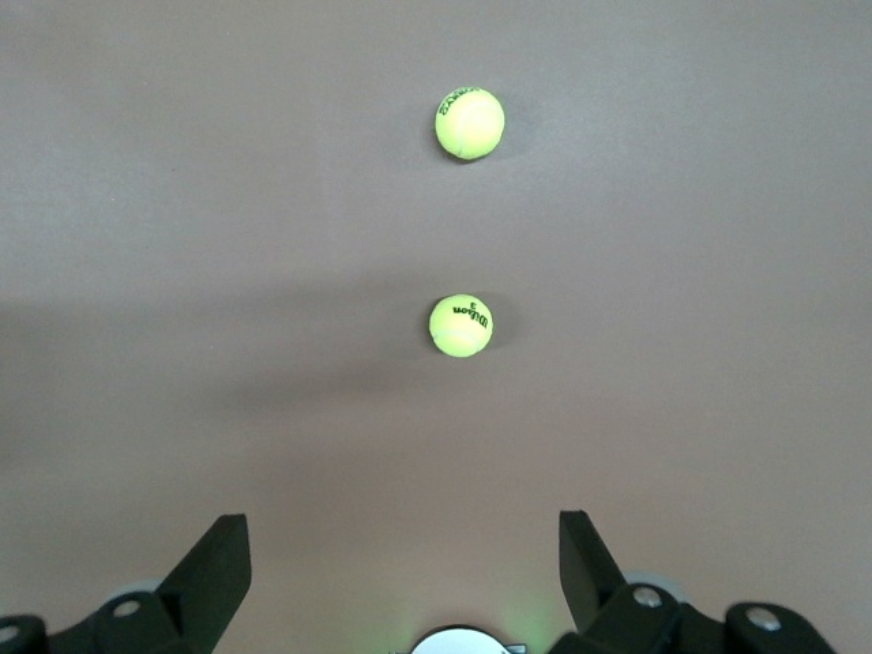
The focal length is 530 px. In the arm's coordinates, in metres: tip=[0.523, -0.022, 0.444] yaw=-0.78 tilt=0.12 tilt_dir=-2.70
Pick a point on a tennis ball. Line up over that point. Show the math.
Tennis ball: at (470, 119)
Going straight down, the gripper lands at: (441, 292)
Offset right in the image ~ 0.032 m
Offset up in the image ~ 0.177 m
Image right, in the arm's axes = (cos(yaw), sin(yaw)) = (cos(-0.78), sin(-0.78)) = (0.711, -0.703)
Image up, in the arm's axes = (-sin(yaw), cos(yaw)) = (0.703, 0.711)
Move = offset right * image right + offset up * image up = 0.032 * (0.711, -0.703) + 0.177 * (0.703, 0.711) = (0.147, 0.103) m
Goal = tip + move = (0.523, -0.022) + (0.147, 0.103) = (0.670, 0.081) m
Distance to move = sqrt(0.147**2 + 0.103**2) = 0.179 m
Lined up to begin with (within 0.02 m)? 0.179 >= 0.02, so no
